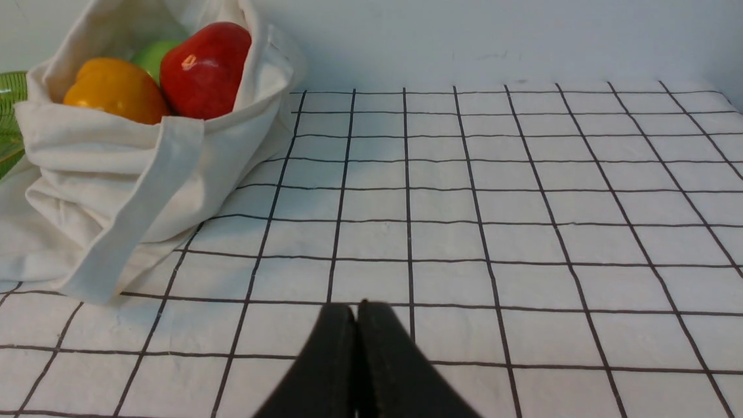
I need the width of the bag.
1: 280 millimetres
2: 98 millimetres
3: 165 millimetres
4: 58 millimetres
3: 165 millimetres
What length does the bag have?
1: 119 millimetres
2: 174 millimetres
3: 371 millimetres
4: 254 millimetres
4: 254 millimetres
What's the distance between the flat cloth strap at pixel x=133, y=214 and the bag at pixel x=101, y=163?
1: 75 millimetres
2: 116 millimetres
1: 75 millimetres
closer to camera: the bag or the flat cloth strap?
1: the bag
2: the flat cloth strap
2: the flat cloth strap
